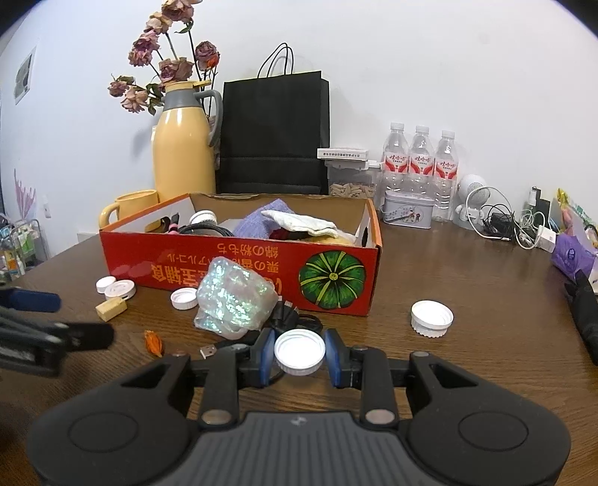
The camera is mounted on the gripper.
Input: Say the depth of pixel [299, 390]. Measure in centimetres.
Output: 17.9
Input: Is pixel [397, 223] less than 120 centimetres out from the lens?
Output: yes
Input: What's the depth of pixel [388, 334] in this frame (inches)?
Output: 9.2
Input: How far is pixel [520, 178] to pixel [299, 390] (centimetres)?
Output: 75.8
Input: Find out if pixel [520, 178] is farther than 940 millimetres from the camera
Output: no
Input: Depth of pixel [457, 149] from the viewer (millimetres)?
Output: 566
